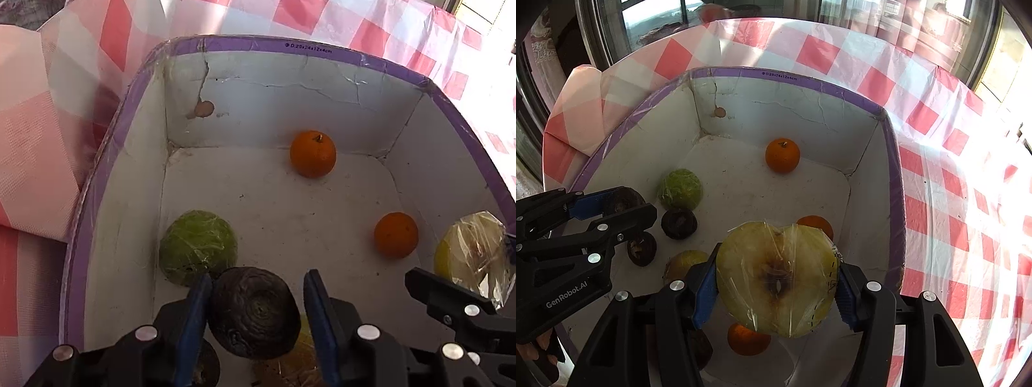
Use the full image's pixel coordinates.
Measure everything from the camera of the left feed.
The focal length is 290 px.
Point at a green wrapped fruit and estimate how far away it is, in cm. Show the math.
Location: (198, 246)
Opposite edges: (158, 257), (235, 233)
Apparent size = √((235 - 158)² + (257 - 233)²) = 81 px
True size ≈ 5.8 cm
Depth = focal length · true size / apparent size = 290 · 5.8 / 81 = 20.8 cm
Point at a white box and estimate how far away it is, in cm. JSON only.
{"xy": [185, 97], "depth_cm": 22.6}
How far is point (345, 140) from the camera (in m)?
0.288
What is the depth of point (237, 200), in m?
0.252
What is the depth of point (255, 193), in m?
0.259
